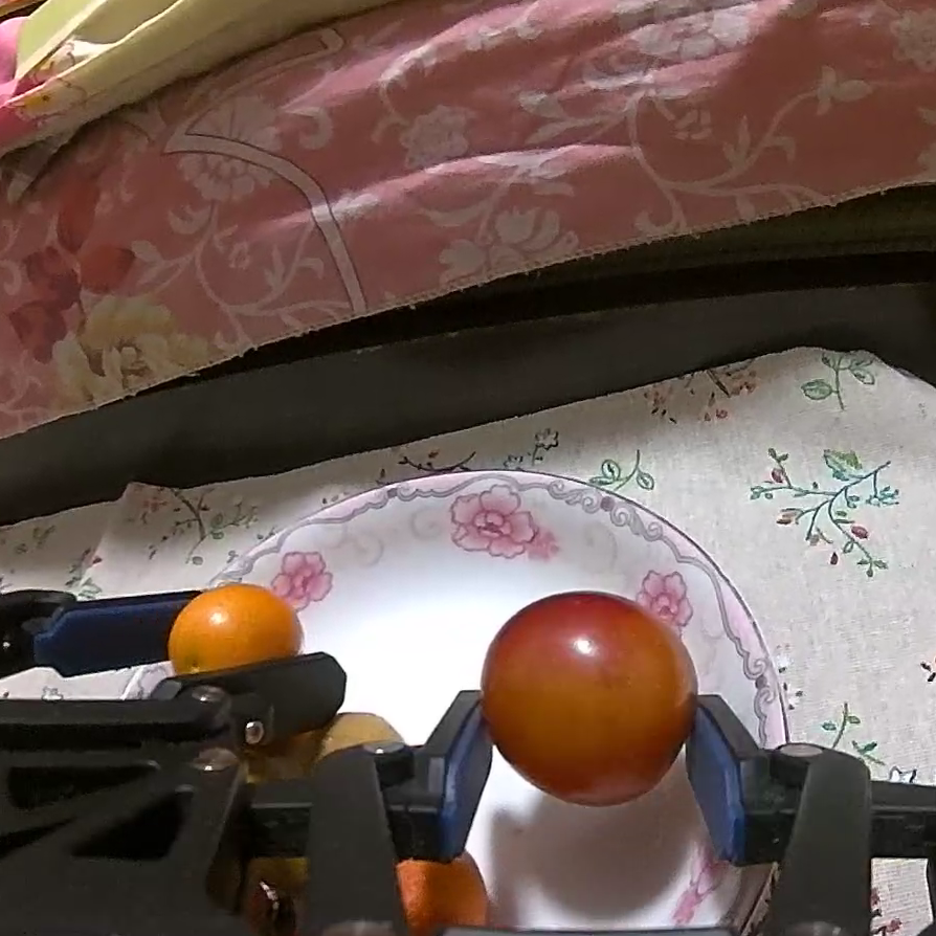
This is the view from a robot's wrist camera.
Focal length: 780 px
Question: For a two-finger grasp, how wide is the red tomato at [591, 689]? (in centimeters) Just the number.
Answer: 3.7

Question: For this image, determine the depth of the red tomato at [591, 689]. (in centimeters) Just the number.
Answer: 12.3

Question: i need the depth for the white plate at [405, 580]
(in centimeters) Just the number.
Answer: 23.3

